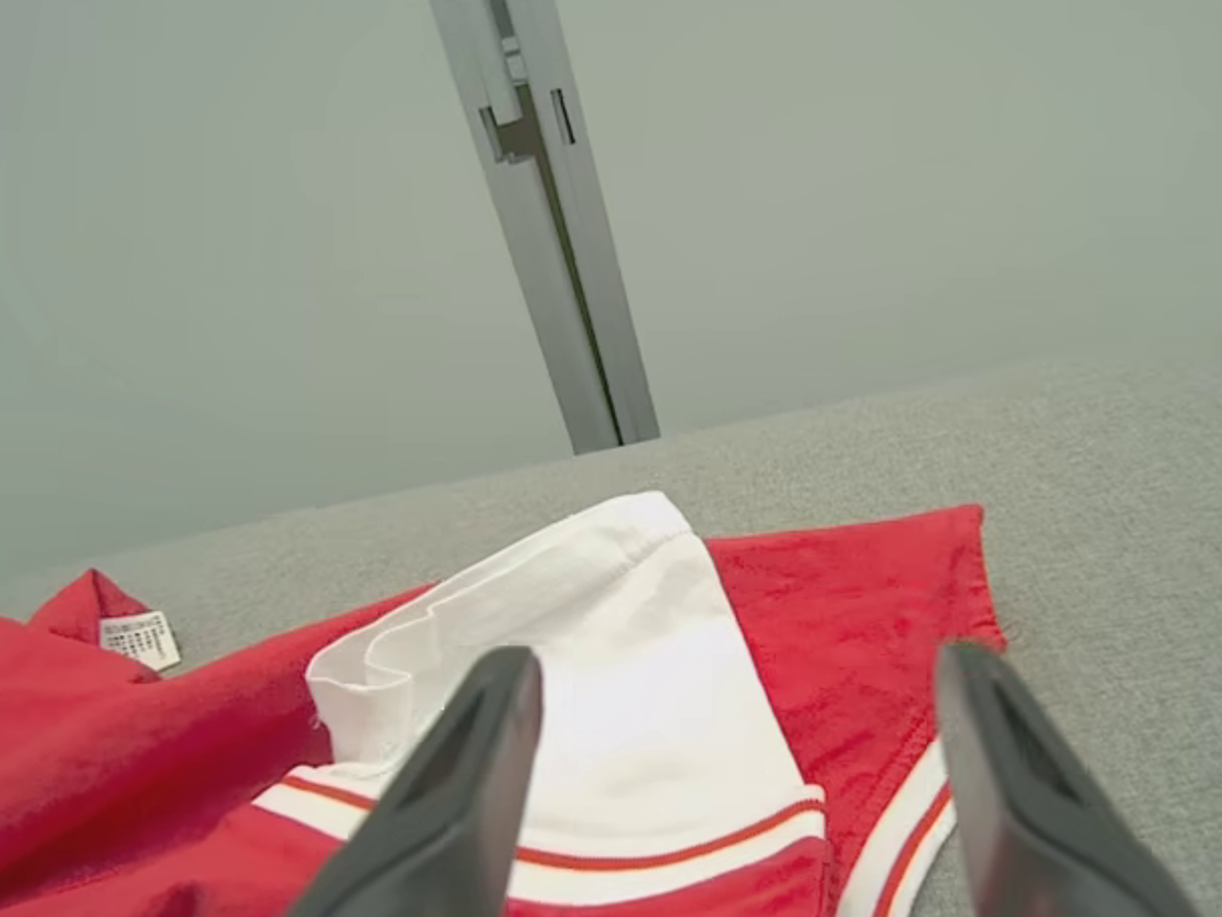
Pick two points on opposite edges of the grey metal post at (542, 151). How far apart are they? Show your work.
Real size ~ 7.6 cm
Opposite edges: (481, 166), (587, 141)
Size in the image = sqrt((587 - 481)**2 + (166 - 141)**2) = 109 px
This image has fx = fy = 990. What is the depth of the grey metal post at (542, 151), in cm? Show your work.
Distance from the camera = focal length * real size / size in the image = 990 * 7.6 / 109 = 69.0 cm
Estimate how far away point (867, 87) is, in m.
0.659
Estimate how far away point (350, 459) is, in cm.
80.2
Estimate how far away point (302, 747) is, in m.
0.281
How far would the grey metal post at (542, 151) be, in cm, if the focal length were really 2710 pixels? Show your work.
Distance from the camera = focal length * real size / size in the image = 2710 * 7.6 / 109 = 189.0 cm
